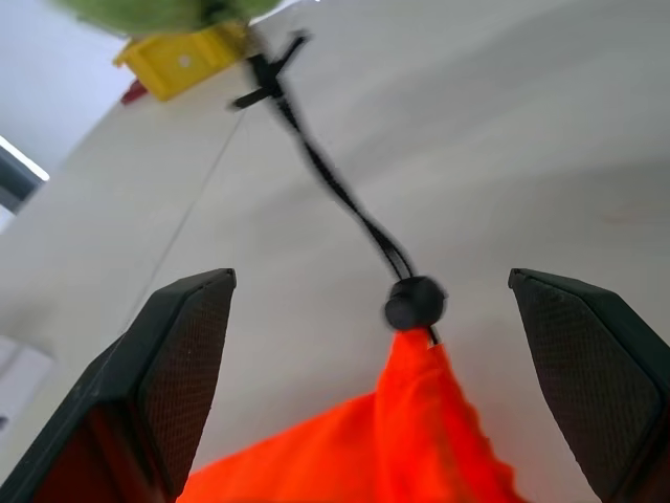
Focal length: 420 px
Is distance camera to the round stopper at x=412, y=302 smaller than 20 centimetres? yep
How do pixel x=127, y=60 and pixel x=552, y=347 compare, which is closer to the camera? pixel x=552, y=347
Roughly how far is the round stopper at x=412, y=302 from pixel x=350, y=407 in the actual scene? approximately 5.7 centimetres
